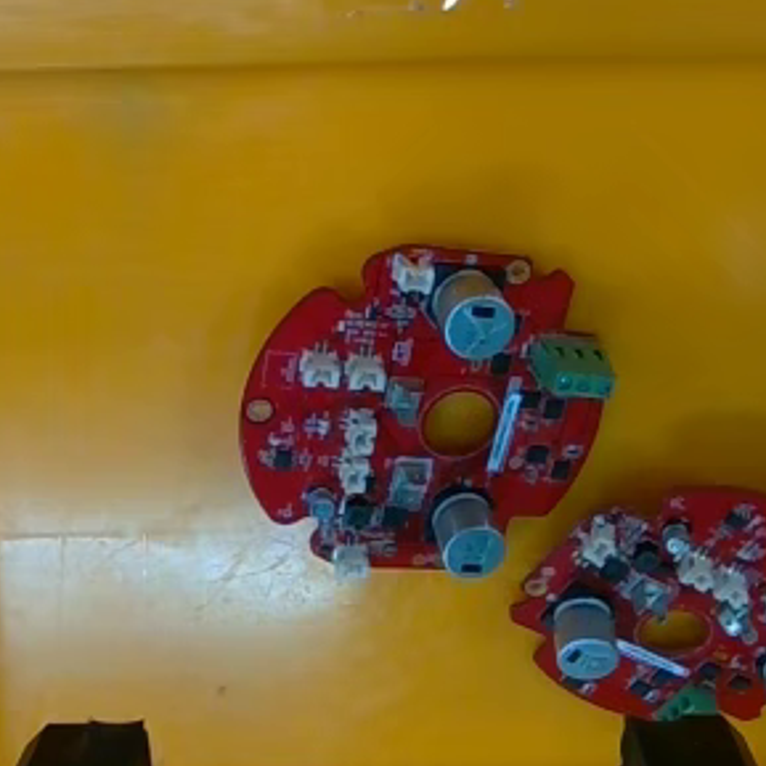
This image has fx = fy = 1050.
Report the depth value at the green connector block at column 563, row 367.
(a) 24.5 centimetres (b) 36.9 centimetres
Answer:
(a)
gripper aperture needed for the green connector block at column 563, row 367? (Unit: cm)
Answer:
1.9 centimetres
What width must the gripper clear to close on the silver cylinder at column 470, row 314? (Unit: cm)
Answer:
1.6 centimetres
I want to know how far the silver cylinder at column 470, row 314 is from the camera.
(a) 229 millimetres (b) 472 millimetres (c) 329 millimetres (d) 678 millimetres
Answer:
(a)
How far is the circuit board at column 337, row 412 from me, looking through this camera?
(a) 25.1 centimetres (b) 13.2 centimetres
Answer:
(a)
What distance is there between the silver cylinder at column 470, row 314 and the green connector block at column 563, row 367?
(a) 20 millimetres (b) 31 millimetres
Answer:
(b)
